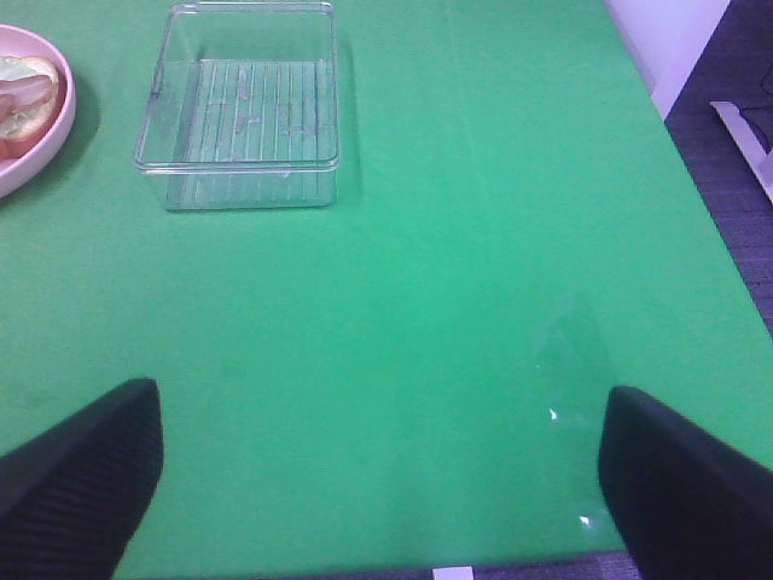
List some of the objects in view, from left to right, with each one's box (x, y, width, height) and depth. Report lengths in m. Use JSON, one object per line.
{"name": "pink bowl", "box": [0, 24, 76, 174], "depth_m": 0.479}
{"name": "bread", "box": [0, 57, 65, 103], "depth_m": 0.433}

